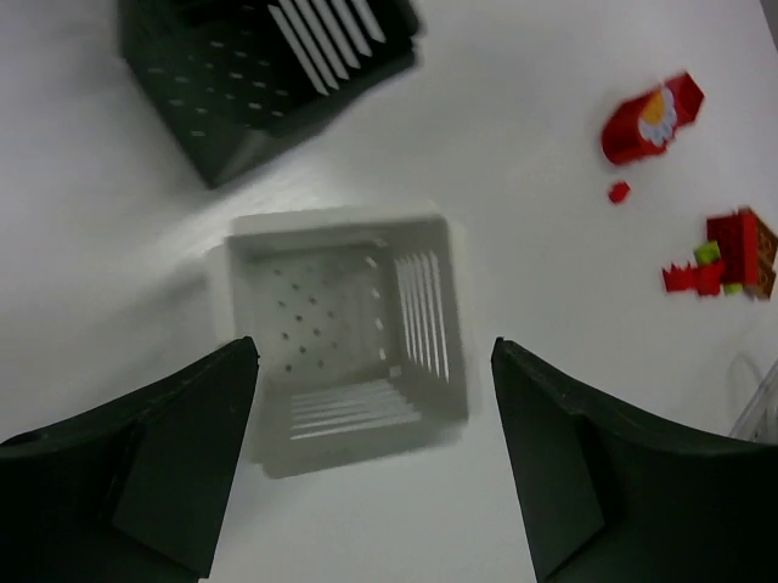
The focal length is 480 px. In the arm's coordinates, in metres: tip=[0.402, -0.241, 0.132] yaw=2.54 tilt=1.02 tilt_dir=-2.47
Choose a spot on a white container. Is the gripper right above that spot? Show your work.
White container: at (344, 294)
Going straight down, the gripper lands at: (290, 344)
Offset right in the picture ≈ 0.028 m
Offset up in the picture ≈ 0.026 m
Picture right, in the arm's axes = (cos(yaw), sin(yaw)) = (cos(2.54), sin(2.54)) = (-0.824, 0.566)
Picture up, in the arm's axes = (-sin(yaw), cos(yaw)) = (-0.566, -0.824)
Move = offset right × picture right + offset up × picture up = 0.028 × (-0.824, 0.566) + 0.026 × (-0.566, -0.824) = (-0.038, -0.006) m
Goal = tip + move = (0.402, -0.241) + (-0.038, -0.006) = (0.364, -0.247) m
Distance to move = √((-0.038)² + (-0.006)²) = 0.038 m
Lined up (within 0.02 m)? 0.038 ≥ 0.02, so no
